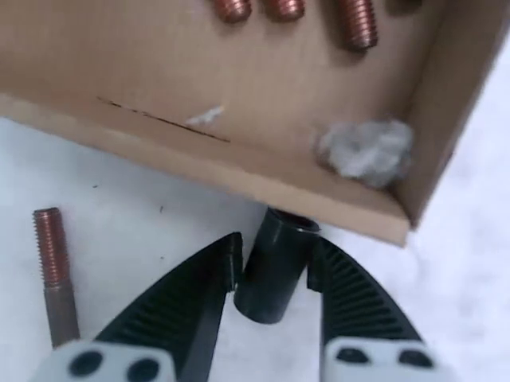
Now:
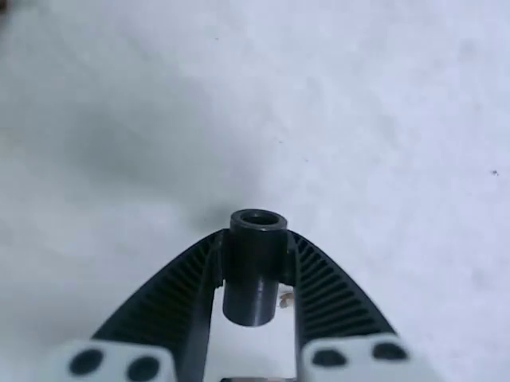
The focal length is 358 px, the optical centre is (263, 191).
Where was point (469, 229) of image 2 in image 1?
out of view
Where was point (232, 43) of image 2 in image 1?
out of view
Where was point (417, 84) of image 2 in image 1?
out of view
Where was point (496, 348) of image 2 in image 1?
out of view
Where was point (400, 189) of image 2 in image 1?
out of view
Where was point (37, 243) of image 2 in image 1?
out of view
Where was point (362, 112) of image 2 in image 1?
out of view
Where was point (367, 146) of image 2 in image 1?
out of view
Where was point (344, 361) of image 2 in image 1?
on the gripper
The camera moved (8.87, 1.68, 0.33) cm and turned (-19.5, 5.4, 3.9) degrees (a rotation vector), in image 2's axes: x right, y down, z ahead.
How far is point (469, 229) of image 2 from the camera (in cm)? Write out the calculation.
In image 1: out of view, so can't triangulate
Depth by eye ≈ 13.4 cm
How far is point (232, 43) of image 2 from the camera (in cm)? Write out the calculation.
In image 1: out of view, so can't triangulate
Depth by eye ≈ 10.3 cm
